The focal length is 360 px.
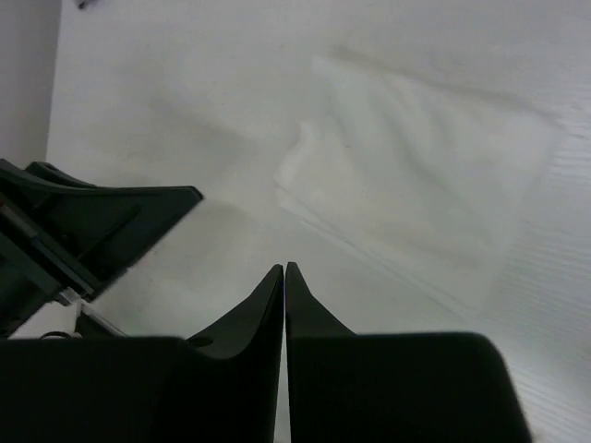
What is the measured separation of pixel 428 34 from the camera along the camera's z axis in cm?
24.2

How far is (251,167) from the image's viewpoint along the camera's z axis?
0.326m

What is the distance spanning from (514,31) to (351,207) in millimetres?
149

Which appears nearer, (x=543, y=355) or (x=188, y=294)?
(x=543, y=355)

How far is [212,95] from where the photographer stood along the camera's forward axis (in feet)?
1.141

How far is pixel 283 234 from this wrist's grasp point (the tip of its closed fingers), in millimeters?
161

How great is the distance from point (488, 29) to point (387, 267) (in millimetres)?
166

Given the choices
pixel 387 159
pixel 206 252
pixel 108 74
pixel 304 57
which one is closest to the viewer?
pixel 387 159

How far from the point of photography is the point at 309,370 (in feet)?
0.105

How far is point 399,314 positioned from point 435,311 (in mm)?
25

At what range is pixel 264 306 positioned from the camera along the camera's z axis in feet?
0.323

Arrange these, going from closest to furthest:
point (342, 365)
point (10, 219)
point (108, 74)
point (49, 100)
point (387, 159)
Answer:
point (342, 365) < point (10, 219) < point (387, 159) < point (108, 74) < point (49, 100)

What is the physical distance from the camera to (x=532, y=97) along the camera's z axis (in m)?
0.213

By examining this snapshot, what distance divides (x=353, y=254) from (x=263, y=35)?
204 mm

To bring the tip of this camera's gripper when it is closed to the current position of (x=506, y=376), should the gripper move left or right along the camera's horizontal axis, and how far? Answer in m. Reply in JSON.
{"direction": "right", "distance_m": 0.024}

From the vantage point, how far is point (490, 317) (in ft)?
0.746

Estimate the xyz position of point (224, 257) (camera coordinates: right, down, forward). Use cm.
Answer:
(-6.9, 3.1, 34.6)

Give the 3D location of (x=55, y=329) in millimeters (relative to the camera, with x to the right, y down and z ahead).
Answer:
(-350, 151, 521)

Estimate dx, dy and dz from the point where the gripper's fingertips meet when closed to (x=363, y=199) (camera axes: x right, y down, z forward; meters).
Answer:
(0.054, -0.038, 0.121)

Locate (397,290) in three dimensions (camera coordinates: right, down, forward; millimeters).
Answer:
(72, 47, 259)

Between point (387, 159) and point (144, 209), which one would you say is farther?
point (387, 159)

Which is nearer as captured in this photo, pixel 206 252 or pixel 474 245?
pixel 474 245

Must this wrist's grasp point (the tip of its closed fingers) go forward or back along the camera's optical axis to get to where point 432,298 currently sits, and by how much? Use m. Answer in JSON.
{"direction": "forward", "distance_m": 0.097}

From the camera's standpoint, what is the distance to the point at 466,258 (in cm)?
23.4

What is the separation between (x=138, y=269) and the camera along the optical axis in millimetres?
418

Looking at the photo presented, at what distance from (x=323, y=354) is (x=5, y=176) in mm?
242

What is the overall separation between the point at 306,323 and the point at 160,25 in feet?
1.344
